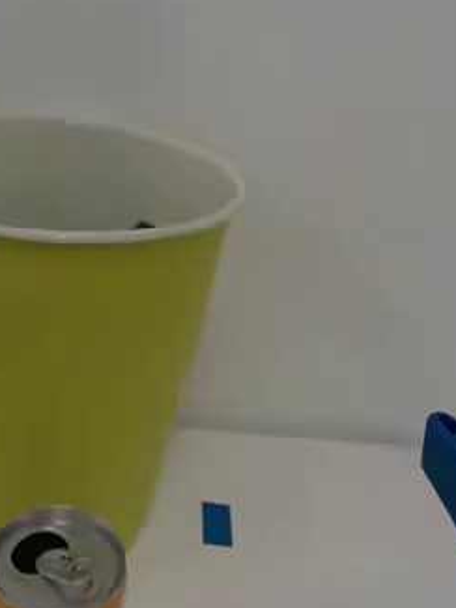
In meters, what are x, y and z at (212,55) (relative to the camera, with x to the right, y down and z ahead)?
(-0.010, -0.157, 0.450)

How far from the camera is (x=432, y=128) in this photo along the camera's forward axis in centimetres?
48.6

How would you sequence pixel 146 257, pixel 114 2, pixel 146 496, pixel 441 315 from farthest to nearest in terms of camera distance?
pixel 441 315
pixel 146 496
pixel 114 2
pixel 146 257

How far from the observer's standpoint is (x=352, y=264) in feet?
1.748

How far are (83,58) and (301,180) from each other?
0.166 meters

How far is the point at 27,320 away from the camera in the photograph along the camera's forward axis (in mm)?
320

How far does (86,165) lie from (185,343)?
14.6cm

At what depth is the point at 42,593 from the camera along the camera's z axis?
0.856 ft

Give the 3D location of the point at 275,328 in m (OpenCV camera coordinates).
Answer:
(0.034, 0.017, 0.554)

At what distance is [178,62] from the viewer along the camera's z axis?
17.72 inches

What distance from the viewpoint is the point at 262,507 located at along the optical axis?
52.0cm

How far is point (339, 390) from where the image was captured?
1.923ft

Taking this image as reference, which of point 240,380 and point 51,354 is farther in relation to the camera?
point 240,380

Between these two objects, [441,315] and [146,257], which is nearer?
[146,257]

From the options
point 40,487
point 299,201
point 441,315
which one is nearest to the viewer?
point 40,487

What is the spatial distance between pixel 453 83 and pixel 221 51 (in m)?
0.150

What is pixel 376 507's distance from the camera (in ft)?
1.778

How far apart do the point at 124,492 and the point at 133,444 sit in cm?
3.5

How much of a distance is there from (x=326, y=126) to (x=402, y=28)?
0.247ft

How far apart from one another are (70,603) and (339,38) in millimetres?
353

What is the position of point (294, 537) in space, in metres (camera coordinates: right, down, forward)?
(0.042, 0.151, 0.501)

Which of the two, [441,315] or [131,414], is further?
[441,315]

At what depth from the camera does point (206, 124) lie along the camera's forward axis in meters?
0.472
